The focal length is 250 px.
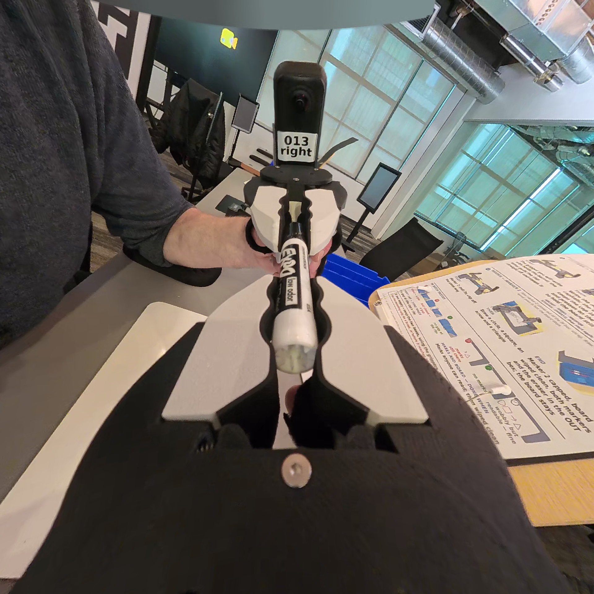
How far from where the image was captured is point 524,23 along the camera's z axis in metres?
2.38

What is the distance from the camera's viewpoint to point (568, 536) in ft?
4.90

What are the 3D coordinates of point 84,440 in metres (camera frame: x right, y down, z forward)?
(-0.214, 0.145, 0.252)

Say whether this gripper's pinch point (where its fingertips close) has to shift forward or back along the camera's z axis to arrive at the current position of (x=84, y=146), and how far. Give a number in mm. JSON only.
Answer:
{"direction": "forward", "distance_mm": 144}

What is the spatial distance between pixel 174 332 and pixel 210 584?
404mm

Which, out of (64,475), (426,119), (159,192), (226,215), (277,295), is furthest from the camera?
(426,119)

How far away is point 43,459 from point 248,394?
29.9cm

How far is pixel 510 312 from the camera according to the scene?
32.8 centimetres

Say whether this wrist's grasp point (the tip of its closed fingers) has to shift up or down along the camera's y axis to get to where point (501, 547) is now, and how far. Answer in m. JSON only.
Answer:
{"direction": "down", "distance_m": 0.049}

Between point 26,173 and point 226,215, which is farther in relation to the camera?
point 226,215

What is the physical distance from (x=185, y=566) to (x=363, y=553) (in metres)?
0.03

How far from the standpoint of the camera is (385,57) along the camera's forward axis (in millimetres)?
3993

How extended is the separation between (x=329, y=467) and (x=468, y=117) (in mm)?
5794

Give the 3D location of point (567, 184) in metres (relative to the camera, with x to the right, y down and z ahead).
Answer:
(5.108, -2.121, 4.700)

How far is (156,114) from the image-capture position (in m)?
3.48

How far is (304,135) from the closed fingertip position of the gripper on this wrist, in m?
0.18

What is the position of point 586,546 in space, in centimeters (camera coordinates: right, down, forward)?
(173.6, 149.5, 149.5)

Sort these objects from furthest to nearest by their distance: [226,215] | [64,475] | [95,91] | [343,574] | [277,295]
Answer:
[226,215], [95,91], [64,475], [277,295], [343,574]

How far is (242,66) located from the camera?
119.39 inches

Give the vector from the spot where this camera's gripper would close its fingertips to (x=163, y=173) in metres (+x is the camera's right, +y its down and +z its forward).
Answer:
(-0.208, -0.185, 0.244)

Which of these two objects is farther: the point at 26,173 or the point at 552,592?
the point at 26,173

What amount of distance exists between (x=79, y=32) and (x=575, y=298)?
0.62 m

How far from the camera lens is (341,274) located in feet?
2.53

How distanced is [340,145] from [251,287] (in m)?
2.66

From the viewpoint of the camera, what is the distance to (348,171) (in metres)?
4.90

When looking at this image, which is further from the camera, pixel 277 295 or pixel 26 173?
pixel 26 173

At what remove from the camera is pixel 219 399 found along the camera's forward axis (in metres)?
0.07
